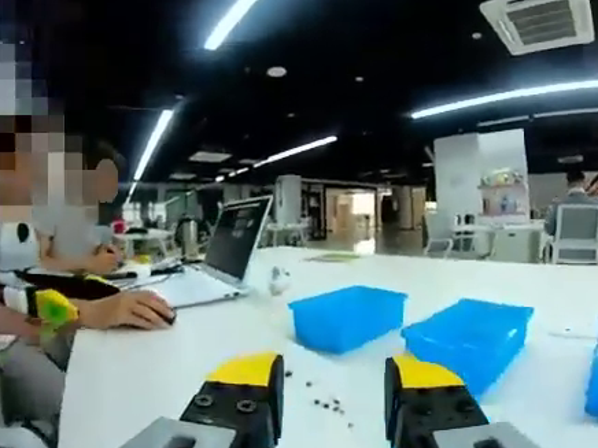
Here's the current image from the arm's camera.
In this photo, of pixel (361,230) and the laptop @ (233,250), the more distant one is pixel (361,230).
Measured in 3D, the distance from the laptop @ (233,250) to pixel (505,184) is 3.8 m.
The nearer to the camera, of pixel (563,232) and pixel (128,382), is pixel (128,382).
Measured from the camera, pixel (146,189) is 5.3 m away.
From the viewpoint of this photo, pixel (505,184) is 3.1 m away.
